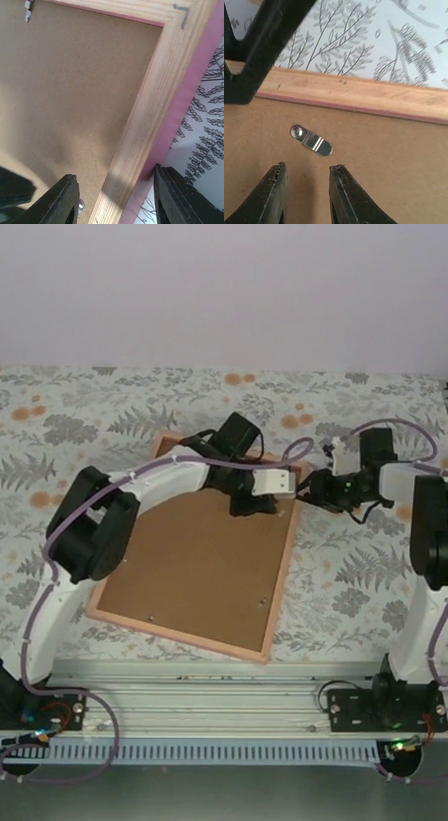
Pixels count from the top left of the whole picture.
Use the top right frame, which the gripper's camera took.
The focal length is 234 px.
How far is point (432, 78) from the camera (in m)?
0.134
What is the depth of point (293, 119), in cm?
12.6
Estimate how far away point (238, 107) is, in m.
0.129
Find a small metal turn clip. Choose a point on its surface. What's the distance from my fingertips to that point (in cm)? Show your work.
Where the fingertips would meet: pixel (308, 178), depth ≈ 9.5 cm
Small metal turn clip: pixel (311, 140), depth ≈ 12.1 cm
Forward = object depth - fingertip depth = 12.1 - 9.5 = 2.6 cm
Right of the fingertips ≈ 0.3 cm
Down from the fingertips ≈ -1.1 cm
Total distance = √(forward² + right² + down²) = √(2.6² + 0.3² + (-1.1)²) = 2.8 cm
